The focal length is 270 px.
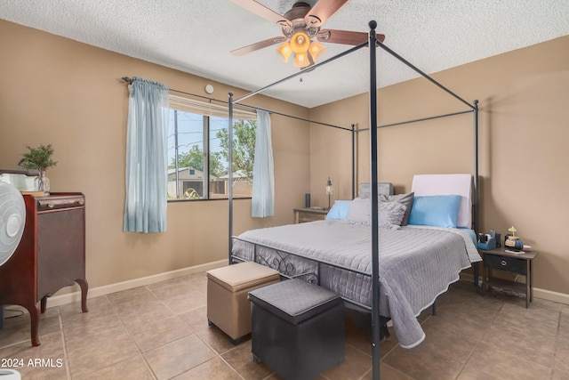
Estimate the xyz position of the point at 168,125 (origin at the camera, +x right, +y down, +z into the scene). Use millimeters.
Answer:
(-1384, -774, 3205)

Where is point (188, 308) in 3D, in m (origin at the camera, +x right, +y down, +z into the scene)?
(-0.89, 1.10, 2.50)

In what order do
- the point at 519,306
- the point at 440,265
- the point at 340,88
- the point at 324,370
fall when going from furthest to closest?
the point at 340,88 → the point at 519,306 → the point at 440,265 → the point at 324,370

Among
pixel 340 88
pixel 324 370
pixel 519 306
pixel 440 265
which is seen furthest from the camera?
pixel 340 88

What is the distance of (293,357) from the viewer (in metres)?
1.41

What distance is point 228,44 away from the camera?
107 inches

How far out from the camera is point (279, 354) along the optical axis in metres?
1.50

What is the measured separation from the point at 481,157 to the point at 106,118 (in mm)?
4137

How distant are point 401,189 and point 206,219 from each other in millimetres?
2693

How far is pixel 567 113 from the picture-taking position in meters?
2.54

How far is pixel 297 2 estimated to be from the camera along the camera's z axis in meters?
1.99

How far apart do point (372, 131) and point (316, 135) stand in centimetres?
335

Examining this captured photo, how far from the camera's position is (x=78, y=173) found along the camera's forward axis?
268 cm

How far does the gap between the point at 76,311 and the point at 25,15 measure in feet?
8.54

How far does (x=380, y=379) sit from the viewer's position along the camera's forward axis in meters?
1.55

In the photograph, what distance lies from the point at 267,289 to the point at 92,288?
214 centimetres

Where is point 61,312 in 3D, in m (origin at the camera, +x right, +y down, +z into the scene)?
(-2.00, 1.10, 2.42)

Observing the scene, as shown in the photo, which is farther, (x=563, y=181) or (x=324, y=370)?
(x=563, y=181)

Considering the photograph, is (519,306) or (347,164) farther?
(347,164)

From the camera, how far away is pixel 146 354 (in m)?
1.81

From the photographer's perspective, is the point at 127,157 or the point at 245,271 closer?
the point at 245,271

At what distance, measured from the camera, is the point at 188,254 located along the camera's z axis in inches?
136

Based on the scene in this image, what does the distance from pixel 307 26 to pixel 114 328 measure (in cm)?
274
